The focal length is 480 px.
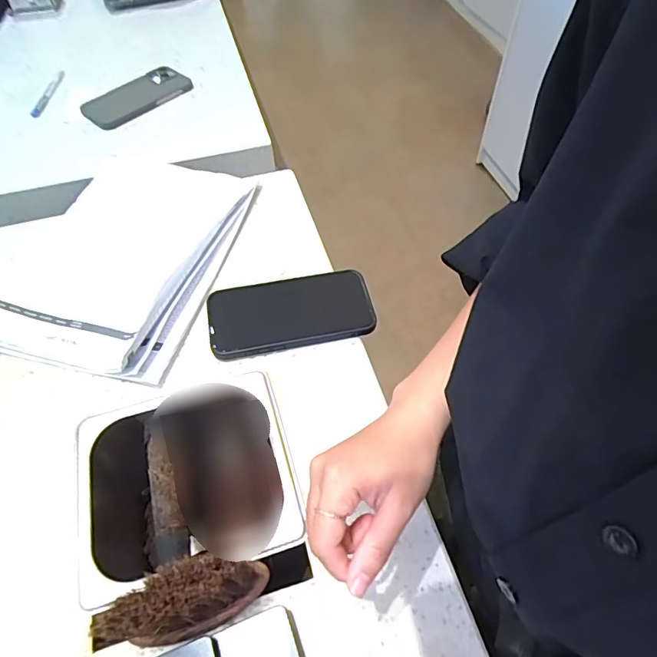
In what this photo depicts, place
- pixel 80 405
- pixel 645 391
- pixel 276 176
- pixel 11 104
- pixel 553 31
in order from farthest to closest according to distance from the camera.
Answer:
pixel 553 31 > pixel 11 104 > pixel 276 176 > pixel 80 405 > pixel 645 391

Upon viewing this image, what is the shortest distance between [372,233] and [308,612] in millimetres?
1221

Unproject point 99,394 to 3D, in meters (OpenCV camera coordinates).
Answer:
(-0.210, 0.061, 0.438)

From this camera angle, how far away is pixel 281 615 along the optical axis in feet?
1.074

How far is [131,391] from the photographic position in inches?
17.23

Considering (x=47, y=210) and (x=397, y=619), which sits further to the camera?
(x=47, y=210)

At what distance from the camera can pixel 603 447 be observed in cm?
17.4

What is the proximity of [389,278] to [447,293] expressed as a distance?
0.578 feet

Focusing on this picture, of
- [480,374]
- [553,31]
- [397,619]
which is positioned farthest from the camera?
[553,31]

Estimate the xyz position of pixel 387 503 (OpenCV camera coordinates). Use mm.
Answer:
(34, 100, 272)

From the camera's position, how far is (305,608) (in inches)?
13.43

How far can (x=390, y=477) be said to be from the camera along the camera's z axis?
0.274 m

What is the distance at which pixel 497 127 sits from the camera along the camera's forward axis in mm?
1534

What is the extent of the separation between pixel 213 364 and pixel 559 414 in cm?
33.1

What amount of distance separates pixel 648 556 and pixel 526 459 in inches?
2.17

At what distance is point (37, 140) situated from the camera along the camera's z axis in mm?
869

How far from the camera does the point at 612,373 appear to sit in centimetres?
17.9

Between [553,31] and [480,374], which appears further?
[553,31]

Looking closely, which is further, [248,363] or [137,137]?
[137,137]

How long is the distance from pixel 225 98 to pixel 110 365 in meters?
0.565

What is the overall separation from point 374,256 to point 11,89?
952 millimetres

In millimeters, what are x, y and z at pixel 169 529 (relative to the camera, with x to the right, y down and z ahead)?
(-125, 158, 375)

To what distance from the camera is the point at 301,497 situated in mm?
396
